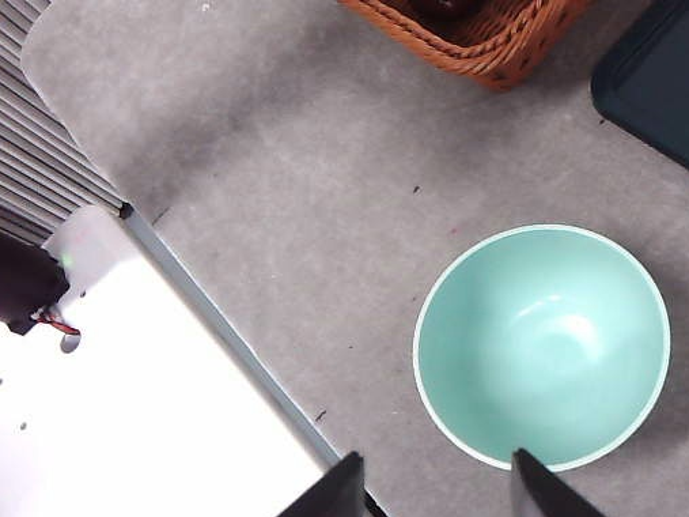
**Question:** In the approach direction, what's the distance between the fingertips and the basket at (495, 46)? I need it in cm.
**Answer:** About 26.4 cm

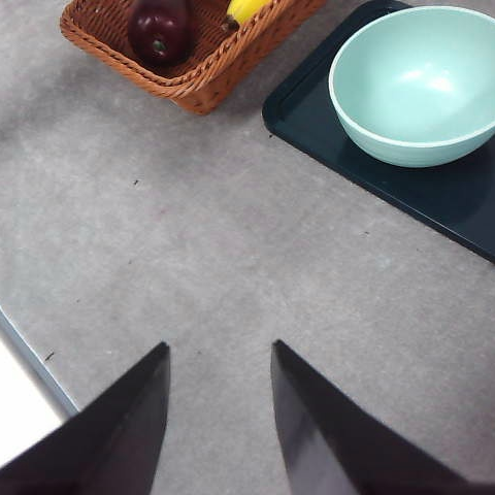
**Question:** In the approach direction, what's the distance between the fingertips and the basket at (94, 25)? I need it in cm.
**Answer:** About 39.2 cm

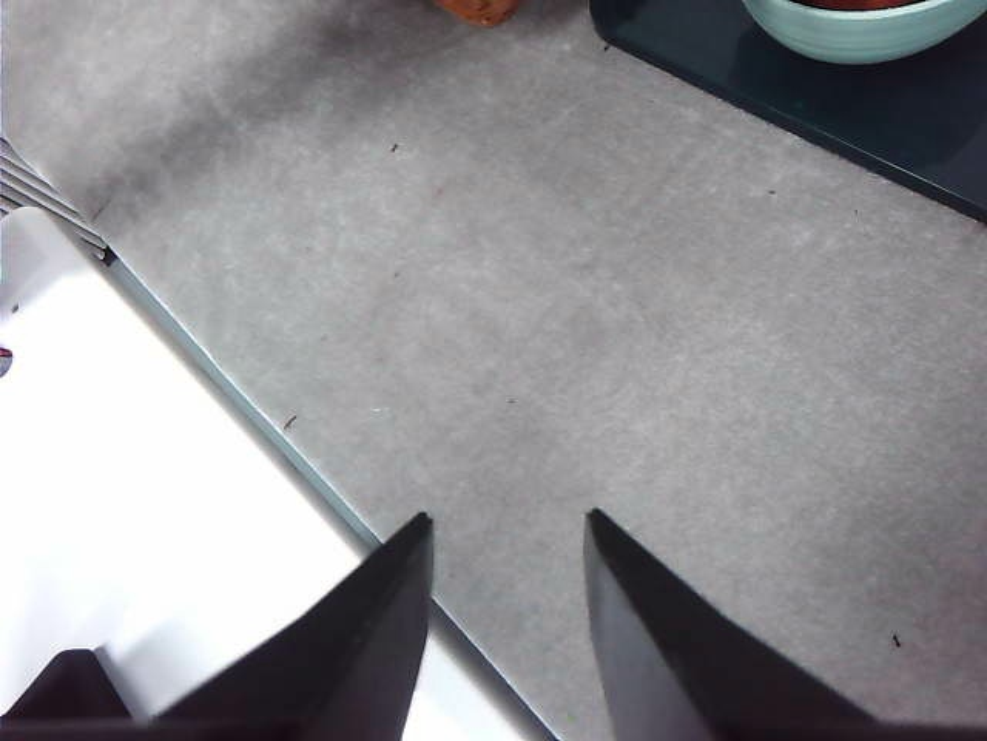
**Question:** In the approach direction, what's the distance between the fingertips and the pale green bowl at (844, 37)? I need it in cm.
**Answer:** About 17.4 cm

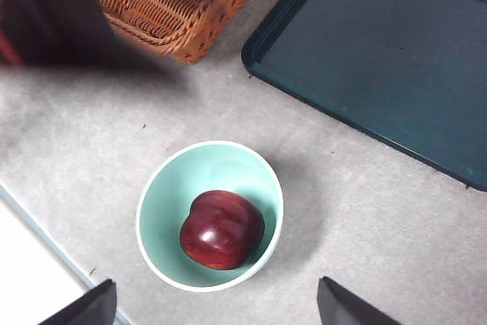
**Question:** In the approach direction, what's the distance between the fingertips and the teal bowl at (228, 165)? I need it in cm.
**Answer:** About 21.9 cm

